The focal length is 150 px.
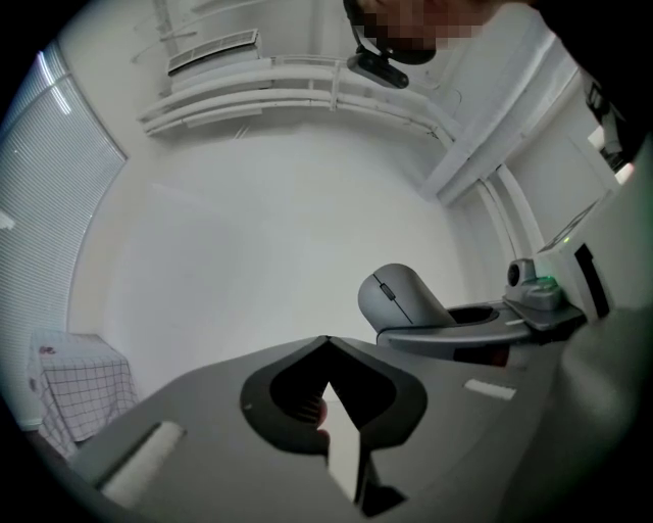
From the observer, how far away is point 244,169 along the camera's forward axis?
1.022 meters

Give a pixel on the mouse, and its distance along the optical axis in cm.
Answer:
(396,296), 11.9 cm

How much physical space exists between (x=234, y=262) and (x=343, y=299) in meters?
0.635

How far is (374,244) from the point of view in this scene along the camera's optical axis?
2.953ft

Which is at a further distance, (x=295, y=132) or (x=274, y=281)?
(x=295, y=132)

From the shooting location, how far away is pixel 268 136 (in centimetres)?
118.5

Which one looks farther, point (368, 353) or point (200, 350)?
point (200, 350)

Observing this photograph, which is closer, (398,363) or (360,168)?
(398,363)

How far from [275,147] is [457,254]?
1.715m

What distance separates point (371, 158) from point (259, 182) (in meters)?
0.952

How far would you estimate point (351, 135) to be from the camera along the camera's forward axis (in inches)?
50.16

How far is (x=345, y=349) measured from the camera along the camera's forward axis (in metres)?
0.086

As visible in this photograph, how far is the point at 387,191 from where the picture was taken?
1.054 m

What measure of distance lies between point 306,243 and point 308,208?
0.795 feet

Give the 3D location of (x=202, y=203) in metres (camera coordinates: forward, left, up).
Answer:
(0.899, 0.887, 0.415)

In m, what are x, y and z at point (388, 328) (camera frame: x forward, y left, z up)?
(0.115, -0.051, -0.055)

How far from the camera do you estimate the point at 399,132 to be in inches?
56.29

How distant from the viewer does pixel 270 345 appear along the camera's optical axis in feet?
2.218
